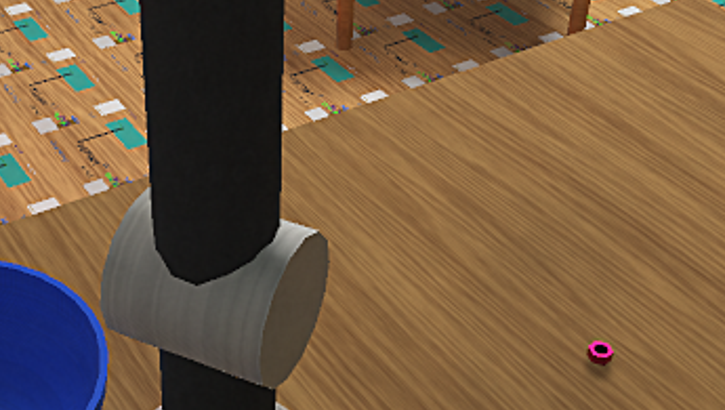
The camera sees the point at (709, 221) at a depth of 649 millimetres.
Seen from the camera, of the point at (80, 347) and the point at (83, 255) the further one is the point at (83, 255).
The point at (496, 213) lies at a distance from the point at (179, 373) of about 273 millimetres.
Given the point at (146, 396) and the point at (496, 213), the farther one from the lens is the point at (496, 213).
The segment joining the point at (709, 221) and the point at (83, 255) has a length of 322 millimetres.
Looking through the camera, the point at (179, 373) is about 411 millimetres away.
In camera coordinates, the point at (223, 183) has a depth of 358 millimetres.
